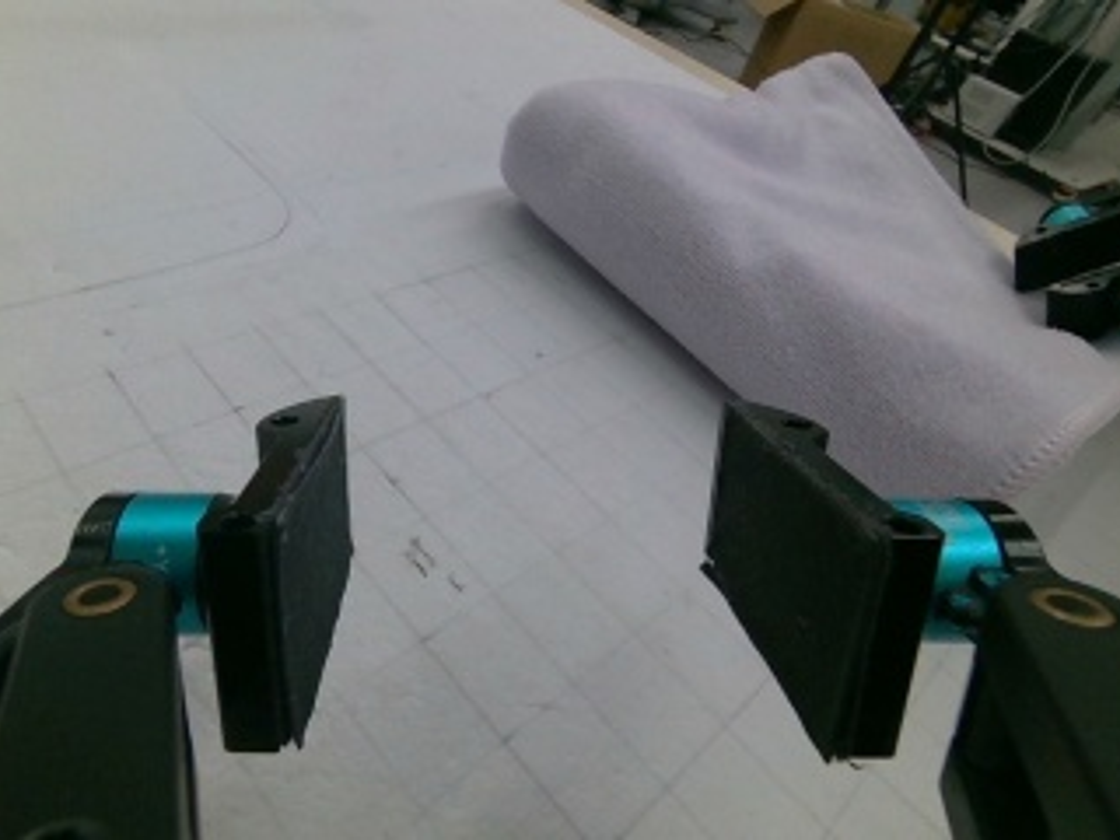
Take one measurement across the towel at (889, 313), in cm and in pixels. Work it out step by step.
True span ≈ 16.7 cm
Edges: (631, 82), (1059, 464)
Span in the image = √((1059 - 631)² + (464 - 82)²) = 574 px
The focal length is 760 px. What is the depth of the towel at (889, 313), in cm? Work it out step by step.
Depth = focal length · true span / span in the image = 760 · 16.7 / 574 = 22.1 cm
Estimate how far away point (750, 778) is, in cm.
14.4
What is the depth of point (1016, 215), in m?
2.46
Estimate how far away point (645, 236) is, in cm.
22.6
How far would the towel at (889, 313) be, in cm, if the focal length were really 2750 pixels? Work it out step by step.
Depth = focal length · true span / span in the image = 2750 · 16.7 / 574 = 80.0 cm
